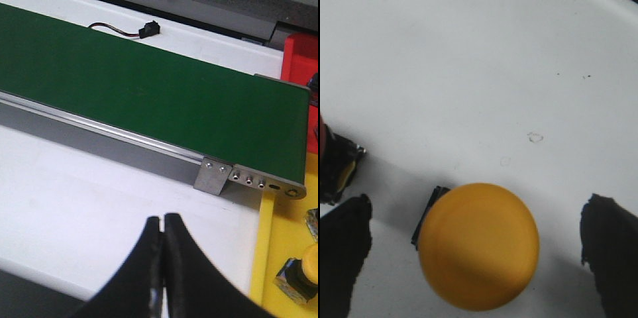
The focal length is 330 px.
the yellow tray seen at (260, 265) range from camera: 34 centimetres.
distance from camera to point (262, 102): 41 centimetres.
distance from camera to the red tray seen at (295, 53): 57 centimetres.
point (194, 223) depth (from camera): 38 centimetres.
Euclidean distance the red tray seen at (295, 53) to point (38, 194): 48 centimetres.
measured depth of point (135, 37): 56 centimetres.
